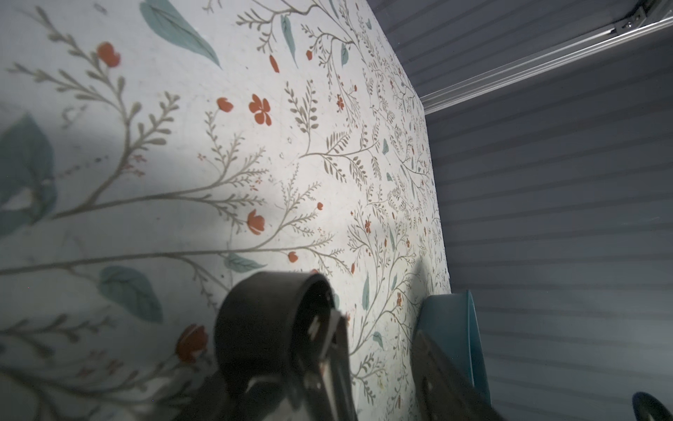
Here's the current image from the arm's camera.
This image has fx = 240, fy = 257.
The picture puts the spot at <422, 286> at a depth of 0.39 m.
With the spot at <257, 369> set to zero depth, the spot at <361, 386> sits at 0.12 m.
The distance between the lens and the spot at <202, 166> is 0.10 m.
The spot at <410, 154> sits 0.45 m from the camera.
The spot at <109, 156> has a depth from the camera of 0.08 m.
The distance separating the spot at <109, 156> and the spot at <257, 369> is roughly 0.08 m.
